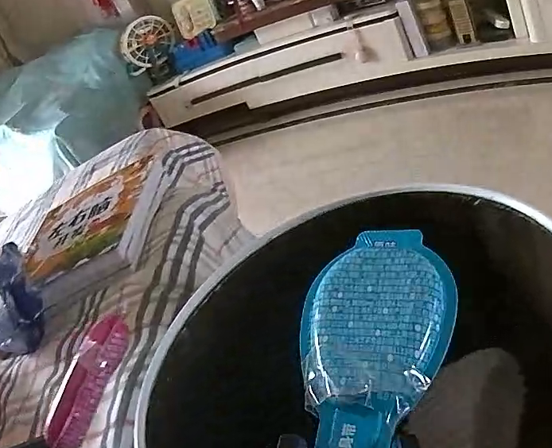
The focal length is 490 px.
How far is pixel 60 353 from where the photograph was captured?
308 millimetres

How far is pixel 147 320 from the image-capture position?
11.24 inches

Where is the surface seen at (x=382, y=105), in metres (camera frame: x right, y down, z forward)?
(0.359, -0.427, 1.669)

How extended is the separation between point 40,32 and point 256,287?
278.1 centimetres

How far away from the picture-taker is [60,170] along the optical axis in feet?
6.001

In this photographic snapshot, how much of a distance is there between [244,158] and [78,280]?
1.478 metres

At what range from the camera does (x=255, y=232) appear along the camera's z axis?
1354 millimetres

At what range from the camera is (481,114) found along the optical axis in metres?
1.341

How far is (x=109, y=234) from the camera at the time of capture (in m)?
0.386

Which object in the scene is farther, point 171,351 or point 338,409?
point 171,351

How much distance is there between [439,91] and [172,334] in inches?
60.44

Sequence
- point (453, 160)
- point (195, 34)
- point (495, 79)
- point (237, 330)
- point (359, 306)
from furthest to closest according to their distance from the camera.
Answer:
point (195, 34), point (495, 79), point (453, 160), point (237, 330), point (359, 306)

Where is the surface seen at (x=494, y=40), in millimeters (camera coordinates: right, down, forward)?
(697, -651, 1458)

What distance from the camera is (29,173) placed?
6.320ft

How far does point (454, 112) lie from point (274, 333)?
134.3cm

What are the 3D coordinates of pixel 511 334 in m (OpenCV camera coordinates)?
(0.123, 0.055, 0.231)

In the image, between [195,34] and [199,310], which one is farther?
[195,34]

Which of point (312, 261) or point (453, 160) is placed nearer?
point (312, 261)

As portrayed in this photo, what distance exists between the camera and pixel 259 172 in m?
1.657

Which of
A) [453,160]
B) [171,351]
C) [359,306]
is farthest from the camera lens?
[453,160]

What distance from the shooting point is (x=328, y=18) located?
164.3cm

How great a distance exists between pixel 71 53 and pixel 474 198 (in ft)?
7.386

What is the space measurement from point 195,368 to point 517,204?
168 mm
